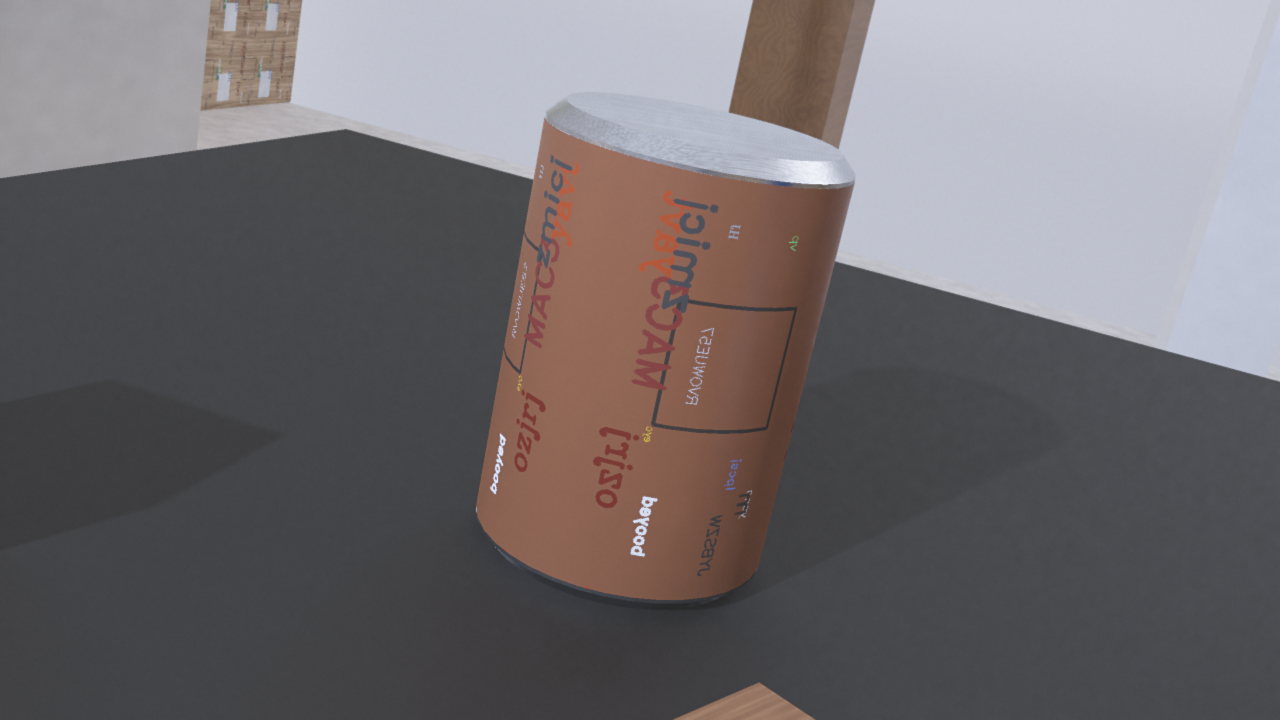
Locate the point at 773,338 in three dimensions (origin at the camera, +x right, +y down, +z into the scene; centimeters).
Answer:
(3.0, -0.5, 29.7)

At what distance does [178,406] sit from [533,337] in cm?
12.6

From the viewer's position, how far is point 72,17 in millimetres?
720

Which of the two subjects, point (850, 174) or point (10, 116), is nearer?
point (850, 174)

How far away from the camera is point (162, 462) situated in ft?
1.11

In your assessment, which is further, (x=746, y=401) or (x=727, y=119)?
(x=727, y=119)

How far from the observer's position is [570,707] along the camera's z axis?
0.27 m

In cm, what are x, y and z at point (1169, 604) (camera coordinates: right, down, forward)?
(15.0, 6.9, 37.9)

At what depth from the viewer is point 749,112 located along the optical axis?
256.3cm

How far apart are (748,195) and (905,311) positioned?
38.1 cm

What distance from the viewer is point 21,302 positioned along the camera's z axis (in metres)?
0.42

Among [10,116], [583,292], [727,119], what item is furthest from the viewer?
[10,116]

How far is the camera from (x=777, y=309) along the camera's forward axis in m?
0.29

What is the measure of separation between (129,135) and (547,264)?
1.892 feet

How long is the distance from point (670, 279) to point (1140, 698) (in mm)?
156

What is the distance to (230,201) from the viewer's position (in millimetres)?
590

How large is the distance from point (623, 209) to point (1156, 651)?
0.19m

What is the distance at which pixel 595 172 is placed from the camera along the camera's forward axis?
0.29 m

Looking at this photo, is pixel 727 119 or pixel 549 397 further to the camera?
pixel 727 119

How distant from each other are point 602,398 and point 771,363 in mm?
39

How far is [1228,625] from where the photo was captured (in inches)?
14.68

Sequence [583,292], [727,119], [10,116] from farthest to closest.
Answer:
[10,116] → [727,119] → [583,292]

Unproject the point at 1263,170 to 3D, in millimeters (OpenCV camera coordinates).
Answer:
(639, -194, 1365)
